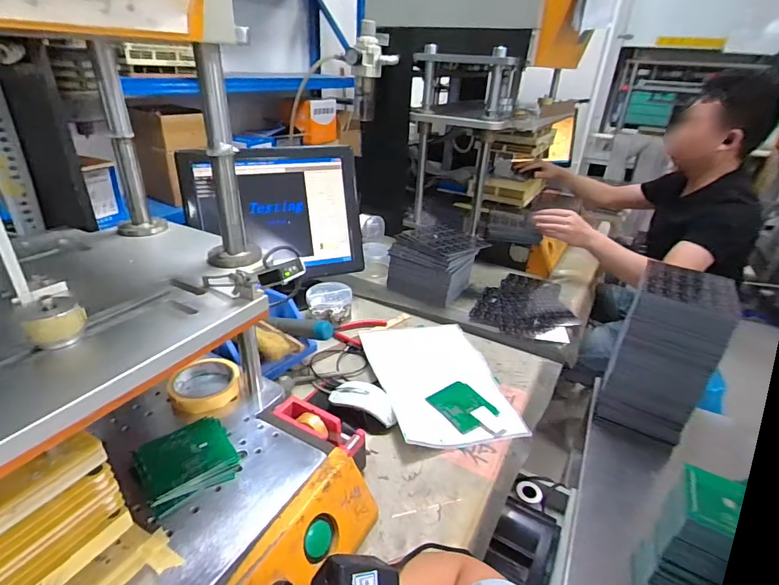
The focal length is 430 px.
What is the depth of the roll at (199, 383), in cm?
59.8
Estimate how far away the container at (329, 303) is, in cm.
90.6
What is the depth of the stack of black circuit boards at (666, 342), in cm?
78.9
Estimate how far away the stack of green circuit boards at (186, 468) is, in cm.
48.2
